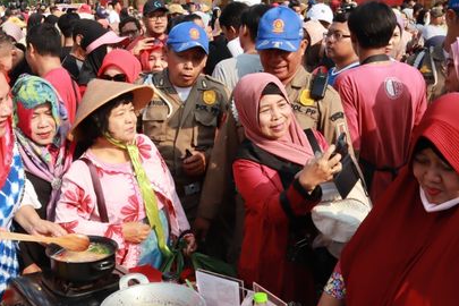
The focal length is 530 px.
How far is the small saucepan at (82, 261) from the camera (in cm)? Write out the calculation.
Endpoints: (49, 269), (116, 252)
Physical size ≈ 26.3 cm
Apparent size = sqrt((116 - 49)^2 + (269 - 252)^2) = 69 px
Depth = focal length * physical size / apparent size = 530 * 26.3 / 69 = 202.0 cm
